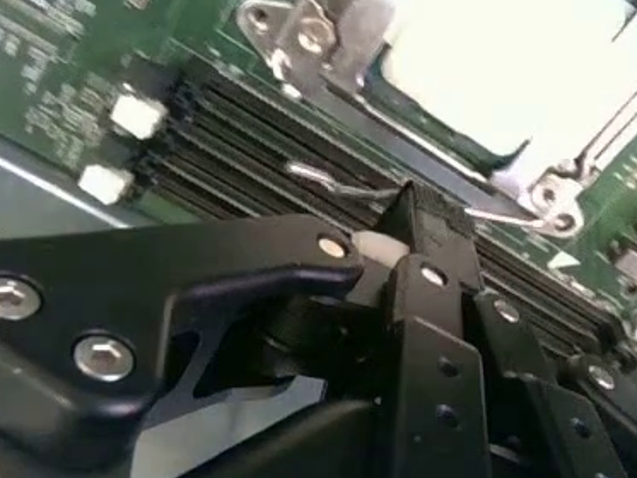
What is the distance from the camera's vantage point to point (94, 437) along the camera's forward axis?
7.1cm

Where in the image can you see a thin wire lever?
(316,174)

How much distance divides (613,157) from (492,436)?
0.10 metres

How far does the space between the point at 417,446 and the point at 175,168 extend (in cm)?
12.3

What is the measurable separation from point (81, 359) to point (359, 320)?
0.05m

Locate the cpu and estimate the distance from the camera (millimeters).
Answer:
[511, 19], 147 millimeters

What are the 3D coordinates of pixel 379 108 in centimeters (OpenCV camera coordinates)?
(1.5, -3.2, 16.6)

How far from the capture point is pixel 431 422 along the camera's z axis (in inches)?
3.19

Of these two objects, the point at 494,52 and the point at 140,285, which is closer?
the point at 140,285

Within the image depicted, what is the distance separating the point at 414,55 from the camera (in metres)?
0.15

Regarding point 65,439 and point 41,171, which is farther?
point 41,171

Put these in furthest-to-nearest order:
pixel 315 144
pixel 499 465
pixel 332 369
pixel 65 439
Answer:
pixel 315 144 → pixel 332 369 → pixel 499 465 → pixel 65 439

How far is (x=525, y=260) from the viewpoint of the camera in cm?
18.7

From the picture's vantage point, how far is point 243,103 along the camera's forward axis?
16.8 centimetres

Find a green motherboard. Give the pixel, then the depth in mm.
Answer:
(41, 12), 165 mm

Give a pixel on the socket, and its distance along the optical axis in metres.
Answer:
[323, 19], 0.153 metres

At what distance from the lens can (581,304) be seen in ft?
0.62

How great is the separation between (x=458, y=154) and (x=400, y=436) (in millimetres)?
107

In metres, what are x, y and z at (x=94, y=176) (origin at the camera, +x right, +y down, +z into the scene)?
(-0.053, -0.015, 0.167)

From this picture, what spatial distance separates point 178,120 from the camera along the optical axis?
0.544ft

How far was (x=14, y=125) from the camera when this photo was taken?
7.14 inches
